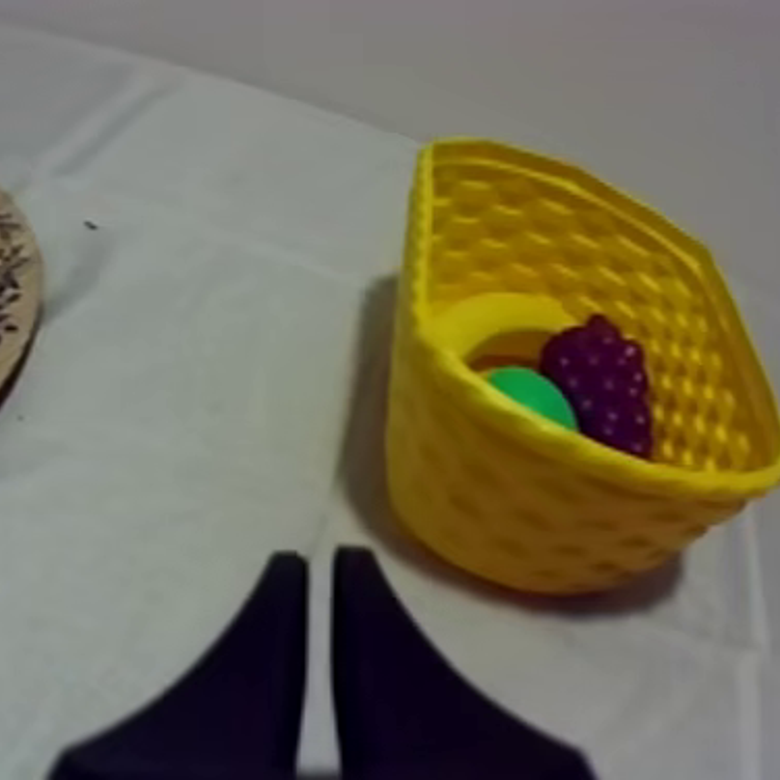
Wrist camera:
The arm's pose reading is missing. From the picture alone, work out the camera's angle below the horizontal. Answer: 41 degrees
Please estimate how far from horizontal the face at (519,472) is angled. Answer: 81 degrees
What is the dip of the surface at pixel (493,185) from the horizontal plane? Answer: 86 degrees
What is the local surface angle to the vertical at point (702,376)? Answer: 11 degrees
